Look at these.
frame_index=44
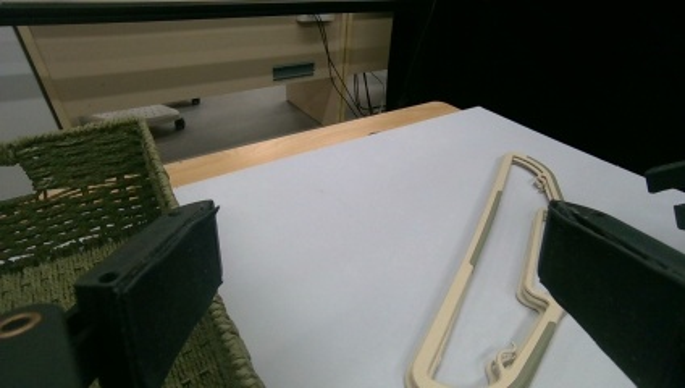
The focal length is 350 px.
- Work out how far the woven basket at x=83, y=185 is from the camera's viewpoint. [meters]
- Around 0.306 m.
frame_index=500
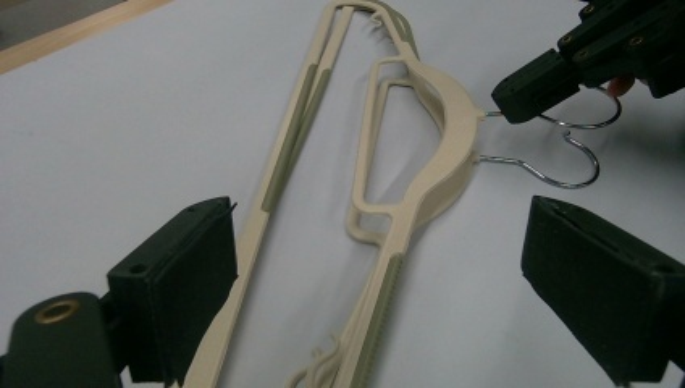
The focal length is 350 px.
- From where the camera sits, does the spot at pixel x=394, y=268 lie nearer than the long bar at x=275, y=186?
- yes
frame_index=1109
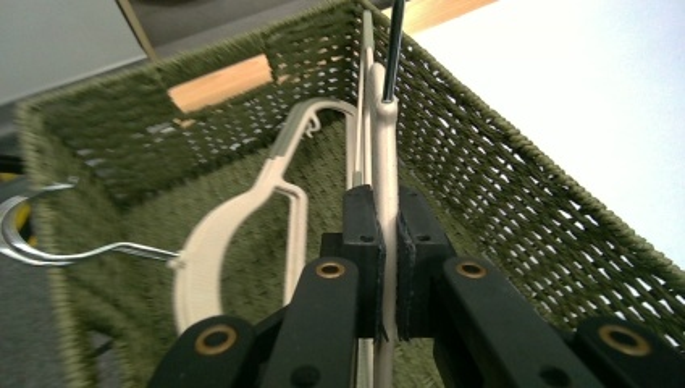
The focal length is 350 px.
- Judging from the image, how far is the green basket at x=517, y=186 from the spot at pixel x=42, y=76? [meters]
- About 1.484 m.
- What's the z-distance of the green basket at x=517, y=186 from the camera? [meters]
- Estimated at 0.228 m.
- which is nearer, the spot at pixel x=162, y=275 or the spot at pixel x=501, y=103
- The closer one is the spot at pixel x=162, y=275.
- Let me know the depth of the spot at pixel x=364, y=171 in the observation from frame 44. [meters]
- About 0.485 m from the camera.
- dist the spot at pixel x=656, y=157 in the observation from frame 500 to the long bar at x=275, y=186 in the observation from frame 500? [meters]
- Somewhere around 0.251 m.
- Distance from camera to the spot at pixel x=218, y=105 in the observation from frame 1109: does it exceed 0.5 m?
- no
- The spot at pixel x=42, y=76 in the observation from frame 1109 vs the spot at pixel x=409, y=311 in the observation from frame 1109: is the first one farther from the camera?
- yes
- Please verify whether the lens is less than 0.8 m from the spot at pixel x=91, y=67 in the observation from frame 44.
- no
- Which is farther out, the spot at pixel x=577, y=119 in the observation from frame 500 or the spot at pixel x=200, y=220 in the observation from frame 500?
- That would be the spot at pixel x=577, y=119 in the observation from frame 500.
